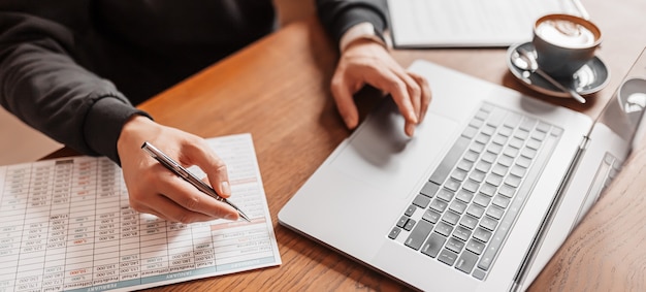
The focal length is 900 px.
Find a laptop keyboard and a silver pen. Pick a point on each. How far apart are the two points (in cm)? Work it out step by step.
Laptop keyboard: at (477, 190), depth ≈ 112.2 cm
Silver pen: at (187, 175), depth ≈ 106.6 cm
Difference in the image plane ≈ 35.3 cm
Depth difference = 112.2 - 106.6 = 5.6 cm
Total distance = sqrt(difference in the image plane^2 + depth difference^2) = sqrt(35.3^2 + 5.6^2) = 35.7 cm
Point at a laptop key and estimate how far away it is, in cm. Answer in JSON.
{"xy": [449, 161], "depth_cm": 116.5}
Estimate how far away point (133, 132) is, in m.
1.136
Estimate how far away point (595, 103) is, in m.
1.259
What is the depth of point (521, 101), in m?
1.260
